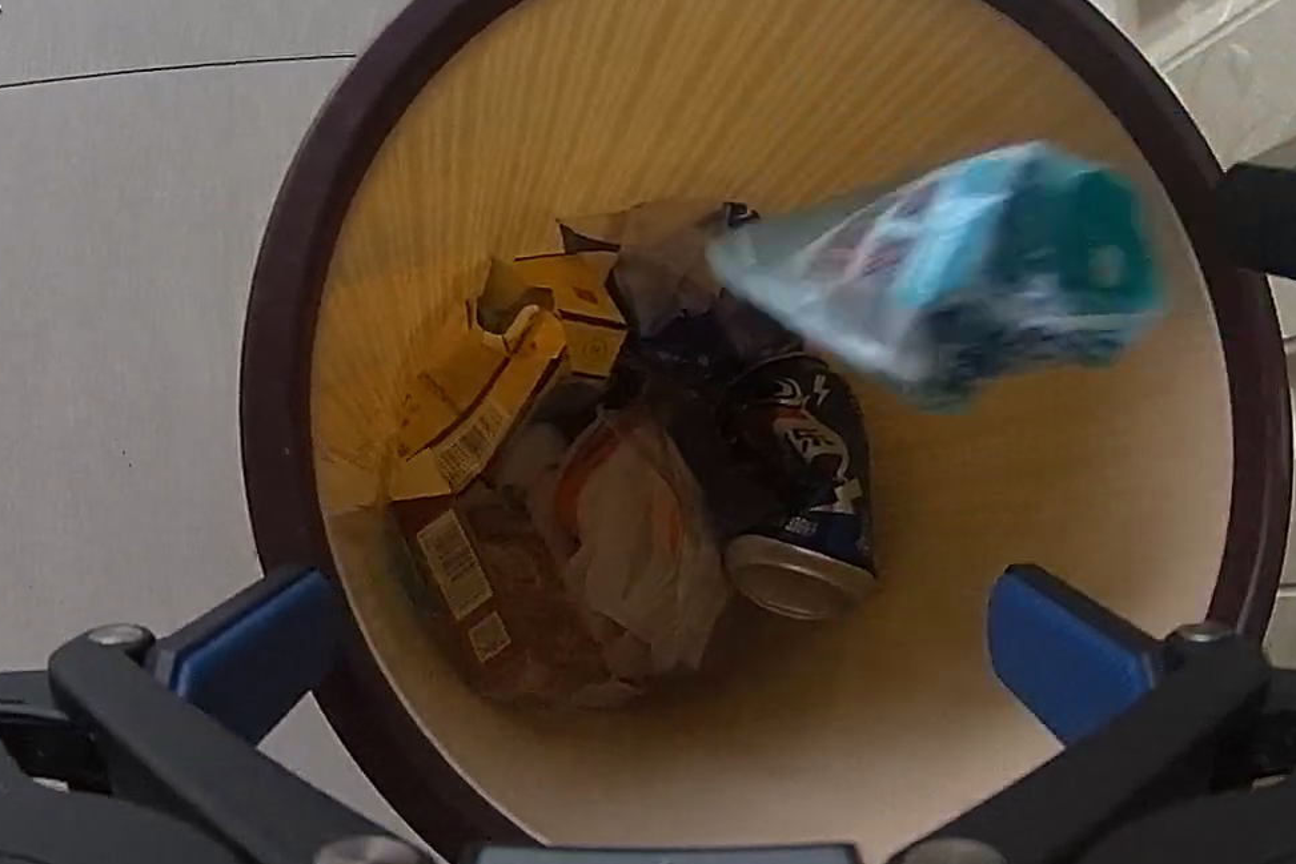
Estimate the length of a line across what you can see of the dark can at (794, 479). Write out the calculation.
Physical size ≈ 10.6 cm
Opposite edges: (787, 356), (803, 618)
Apparent size = √((803 - 787)² + (618 - 356)²) = 262 px
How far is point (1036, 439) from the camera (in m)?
0.307
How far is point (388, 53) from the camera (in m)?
0.182
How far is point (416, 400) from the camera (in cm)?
35.2
